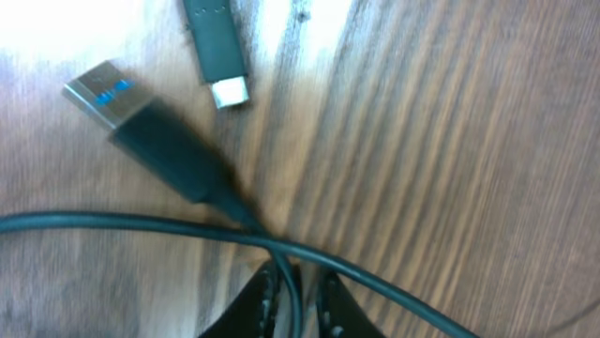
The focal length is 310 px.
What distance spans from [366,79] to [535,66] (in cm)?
6.2

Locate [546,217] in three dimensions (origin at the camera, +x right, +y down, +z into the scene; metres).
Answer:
(0.098, 0.019, 0.120)

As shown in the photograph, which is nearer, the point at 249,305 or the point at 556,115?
the point at 249,305

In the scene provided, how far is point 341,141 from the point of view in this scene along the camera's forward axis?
0.311 ft

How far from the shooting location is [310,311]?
0.105 metres

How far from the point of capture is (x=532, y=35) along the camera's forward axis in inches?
3.92

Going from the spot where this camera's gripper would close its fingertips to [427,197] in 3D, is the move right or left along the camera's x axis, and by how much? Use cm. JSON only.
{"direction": "right", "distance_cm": 4.6}

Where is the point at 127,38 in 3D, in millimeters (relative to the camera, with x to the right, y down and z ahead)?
(-44, -34, 77)

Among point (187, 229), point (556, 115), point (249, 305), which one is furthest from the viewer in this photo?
point (556, 115)

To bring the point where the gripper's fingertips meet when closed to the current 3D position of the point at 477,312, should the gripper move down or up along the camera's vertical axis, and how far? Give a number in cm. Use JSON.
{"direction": "down", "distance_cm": 2.5}

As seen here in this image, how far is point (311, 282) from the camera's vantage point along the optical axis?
102 mm

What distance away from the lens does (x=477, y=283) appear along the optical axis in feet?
0.395

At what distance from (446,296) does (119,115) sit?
12.8cm

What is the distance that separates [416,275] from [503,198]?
1.72 inches

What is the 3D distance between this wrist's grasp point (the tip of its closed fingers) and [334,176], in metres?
0.034

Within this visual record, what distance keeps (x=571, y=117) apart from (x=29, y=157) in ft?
0.572

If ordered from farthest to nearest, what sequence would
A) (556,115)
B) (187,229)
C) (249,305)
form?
(556,115) > (187,229) > (249,305)

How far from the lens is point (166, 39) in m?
0.079

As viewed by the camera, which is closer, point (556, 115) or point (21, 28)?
point (21, 28)

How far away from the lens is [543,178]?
0.115 m

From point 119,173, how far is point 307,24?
0.219ft

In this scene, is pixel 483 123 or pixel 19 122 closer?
pixel 19 122

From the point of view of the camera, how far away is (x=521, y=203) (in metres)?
0.116

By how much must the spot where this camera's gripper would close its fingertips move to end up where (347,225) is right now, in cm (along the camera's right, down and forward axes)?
(1.7, -1.5, 0.7)

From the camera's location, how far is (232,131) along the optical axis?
0.287 ft

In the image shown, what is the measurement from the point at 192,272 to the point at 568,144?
0.467 feet

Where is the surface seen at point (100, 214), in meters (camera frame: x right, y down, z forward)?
(-0.055, 0.012, 0.084)
